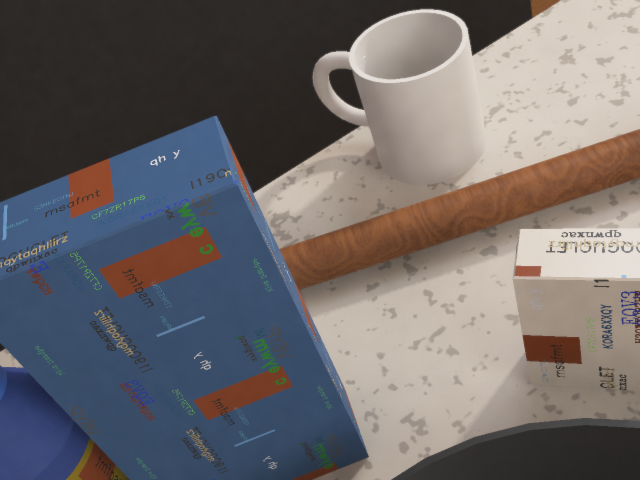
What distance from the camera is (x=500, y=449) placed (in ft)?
1.030

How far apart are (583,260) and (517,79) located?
237 millimetres

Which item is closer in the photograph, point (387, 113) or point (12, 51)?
point (387, 113)

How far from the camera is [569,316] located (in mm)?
330

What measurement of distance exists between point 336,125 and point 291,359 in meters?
0.599

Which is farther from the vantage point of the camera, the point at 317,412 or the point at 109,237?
the point at 317,412

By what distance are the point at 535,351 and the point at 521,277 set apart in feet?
0.164

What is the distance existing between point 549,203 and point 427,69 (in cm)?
12.1

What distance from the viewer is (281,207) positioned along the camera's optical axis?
19.86 inches

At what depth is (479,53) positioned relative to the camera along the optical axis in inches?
21.81

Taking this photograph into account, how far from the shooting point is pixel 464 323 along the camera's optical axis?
0.408 meters

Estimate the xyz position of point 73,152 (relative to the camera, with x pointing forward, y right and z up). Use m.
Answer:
(0.745, -0.225, 0.080)

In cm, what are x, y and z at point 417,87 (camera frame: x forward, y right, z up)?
(43.1, 5.1, 8.0)

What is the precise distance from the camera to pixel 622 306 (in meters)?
0.317

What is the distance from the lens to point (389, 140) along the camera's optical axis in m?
0.467

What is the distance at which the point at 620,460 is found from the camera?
1.005ft

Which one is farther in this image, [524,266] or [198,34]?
[198,34]
